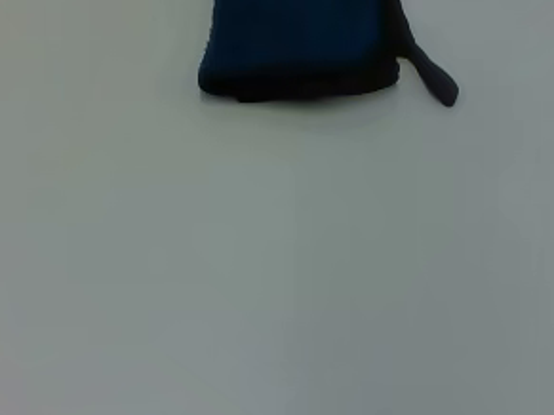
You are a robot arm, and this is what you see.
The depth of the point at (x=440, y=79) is 59.1 centimeters.
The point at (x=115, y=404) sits 50.0 centimeters from the camera.
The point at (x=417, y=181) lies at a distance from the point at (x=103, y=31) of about 18.6 centimeters.
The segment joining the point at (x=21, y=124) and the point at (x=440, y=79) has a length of 21.3 centimeters.
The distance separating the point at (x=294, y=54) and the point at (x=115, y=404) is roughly 19.8 centimeters.
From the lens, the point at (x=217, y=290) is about 52.9 centimeters away.
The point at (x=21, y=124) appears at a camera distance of 57.8 centimeters.
